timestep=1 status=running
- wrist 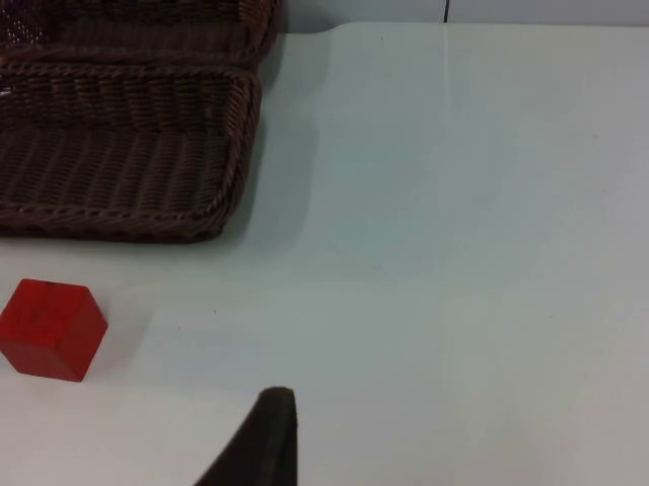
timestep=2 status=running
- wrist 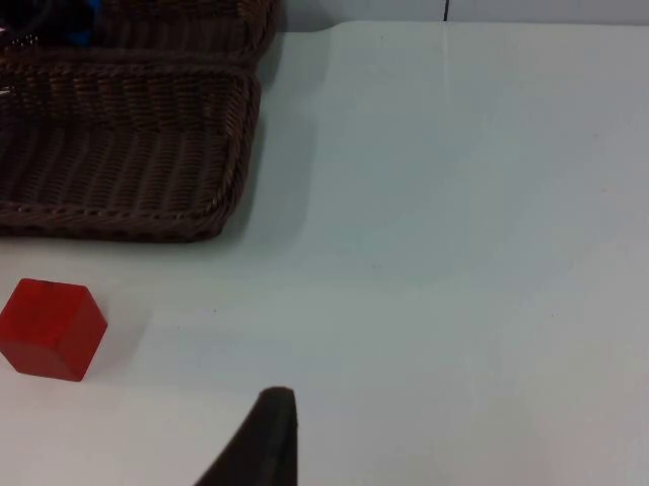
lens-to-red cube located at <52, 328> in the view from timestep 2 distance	40.3 cm
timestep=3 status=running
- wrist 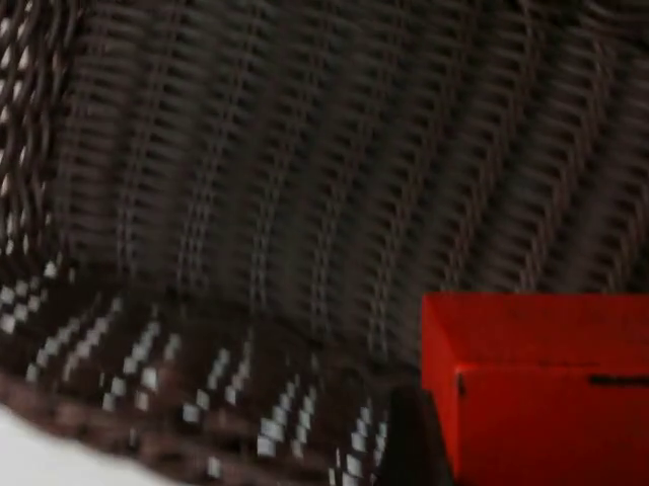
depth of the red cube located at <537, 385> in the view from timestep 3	8.7 cm
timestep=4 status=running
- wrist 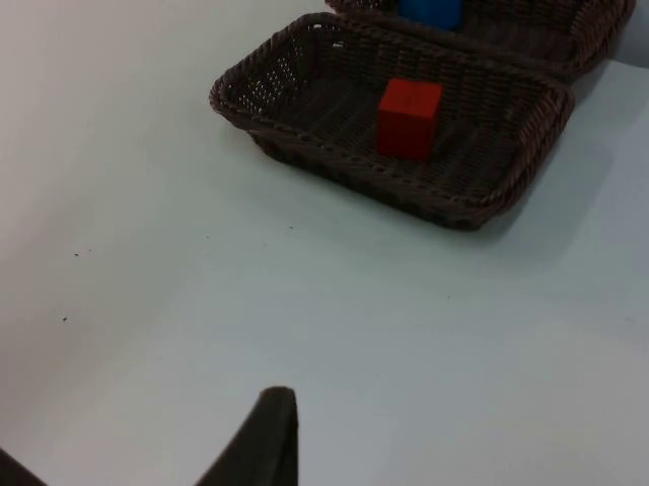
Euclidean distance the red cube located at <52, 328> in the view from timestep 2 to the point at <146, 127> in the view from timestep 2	24.8 cm
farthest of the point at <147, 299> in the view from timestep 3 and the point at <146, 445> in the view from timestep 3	The point at <147, 299> in the view from timestep 3
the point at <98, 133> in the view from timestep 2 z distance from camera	58.1 cm
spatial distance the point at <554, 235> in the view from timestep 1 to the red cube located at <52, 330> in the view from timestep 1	38.3 cm
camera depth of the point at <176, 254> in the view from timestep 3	21.4 cm
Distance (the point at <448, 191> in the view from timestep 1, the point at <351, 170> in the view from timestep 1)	8.9 cm
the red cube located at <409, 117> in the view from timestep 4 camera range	53.3 cm
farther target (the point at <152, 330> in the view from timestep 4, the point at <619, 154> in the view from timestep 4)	The point at <619, 154> in the view from timestep 4
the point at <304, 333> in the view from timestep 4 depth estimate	46.2 cm
